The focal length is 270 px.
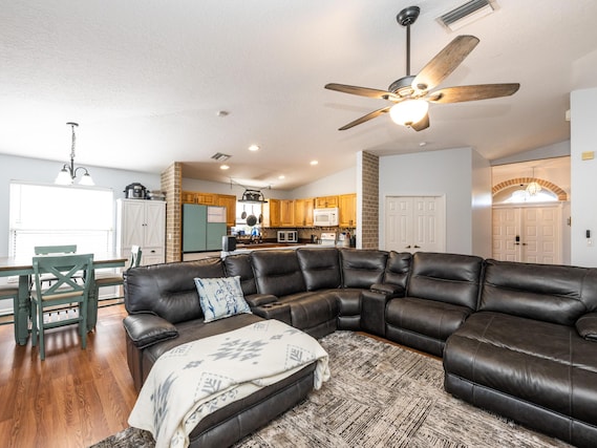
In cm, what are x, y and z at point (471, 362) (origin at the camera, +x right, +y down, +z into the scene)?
(119, 95, 183)

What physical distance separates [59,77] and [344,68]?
8.25 feet

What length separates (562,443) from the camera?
1565mm

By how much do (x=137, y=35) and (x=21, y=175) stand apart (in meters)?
4.20

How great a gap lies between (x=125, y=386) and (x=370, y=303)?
97.1 inches

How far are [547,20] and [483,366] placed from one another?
2639 millimetres

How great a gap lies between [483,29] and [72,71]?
3.39 m

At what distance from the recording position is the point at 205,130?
12.3ft

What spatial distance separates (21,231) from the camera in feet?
14.7

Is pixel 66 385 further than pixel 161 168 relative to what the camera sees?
No

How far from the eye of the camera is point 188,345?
1754 mm

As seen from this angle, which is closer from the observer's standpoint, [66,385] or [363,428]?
[363,428]

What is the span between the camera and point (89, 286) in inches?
126

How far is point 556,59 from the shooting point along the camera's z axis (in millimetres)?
2569

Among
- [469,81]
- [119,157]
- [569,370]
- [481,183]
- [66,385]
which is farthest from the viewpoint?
[481,183]

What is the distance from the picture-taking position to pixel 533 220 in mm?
6794

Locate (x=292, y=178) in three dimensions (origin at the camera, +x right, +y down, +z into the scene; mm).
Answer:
(-165, -1182, 7013)

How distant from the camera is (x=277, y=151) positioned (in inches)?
191

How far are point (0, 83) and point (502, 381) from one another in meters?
4.53

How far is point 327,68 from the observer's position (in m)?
2.53

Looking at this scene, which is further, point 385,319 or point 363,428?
point 385,319

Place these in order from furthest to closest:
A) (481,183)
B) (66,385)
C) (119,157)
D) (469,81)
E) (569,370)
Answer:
1. (481,183)
2. (119,157)
3. (469,81)
4. (66,385)
5. (569,370)

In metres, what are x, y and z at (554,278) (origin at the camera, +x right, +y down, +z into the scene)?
(2.32, 0.49, 2.40)
